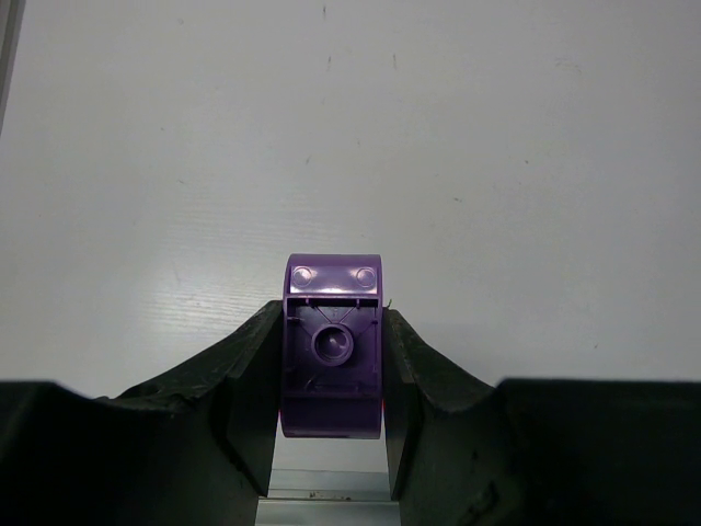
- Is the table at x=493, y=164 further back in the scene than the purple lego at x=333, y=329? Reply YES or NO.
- YES
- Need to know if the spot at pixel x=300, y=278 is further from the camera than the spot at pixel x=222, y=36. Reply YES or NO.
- NO
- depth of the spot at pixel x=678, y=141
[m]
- roughly 0.411 meters
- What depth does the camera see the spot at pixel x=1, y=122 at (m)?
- roughly 0.401 meters
